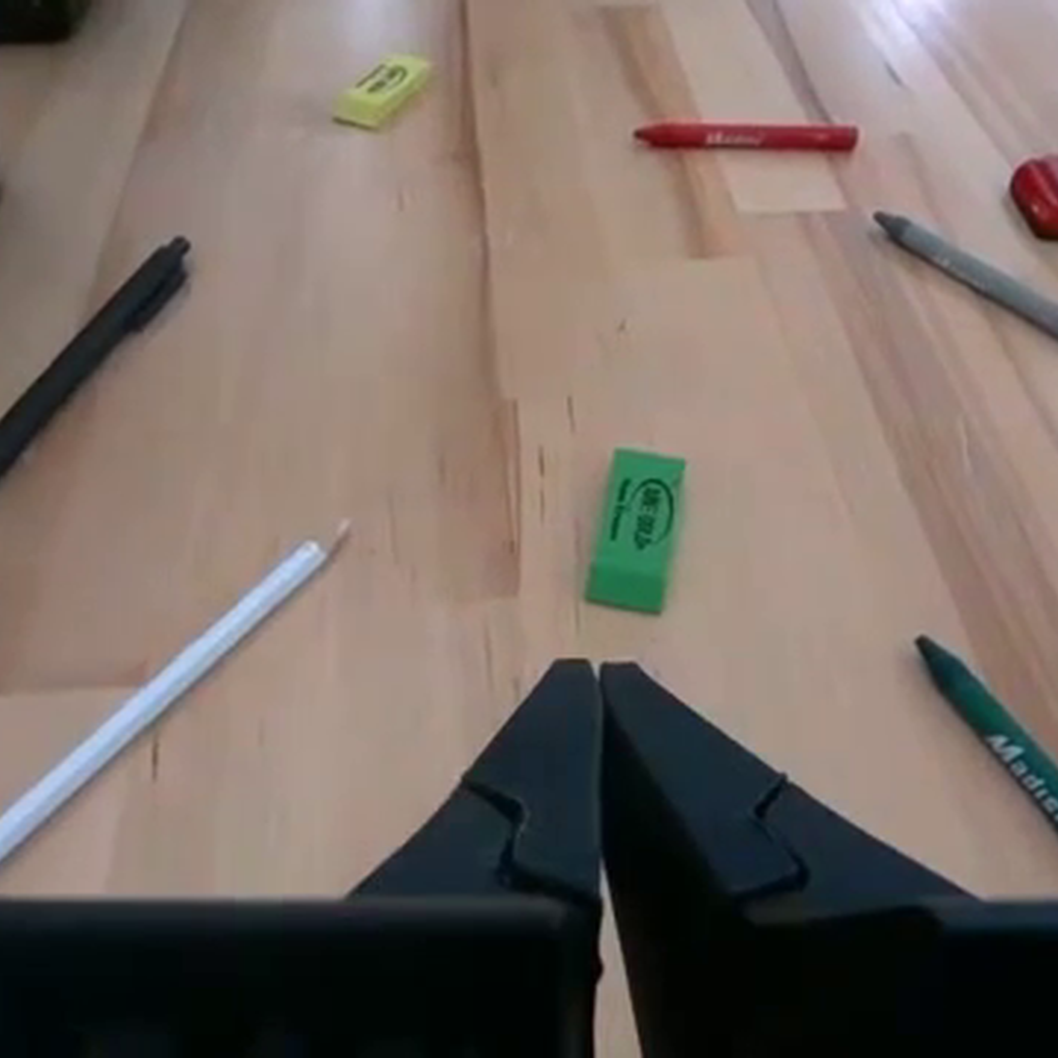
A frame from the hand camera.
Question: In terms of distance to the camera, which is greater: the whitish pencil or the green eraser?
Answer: The green eraser.

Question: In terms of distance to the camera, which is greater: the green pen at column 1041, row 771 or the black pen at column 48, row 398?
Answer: The black pen.

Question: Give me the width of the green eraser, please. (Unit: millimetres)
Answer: 21 millimetres.

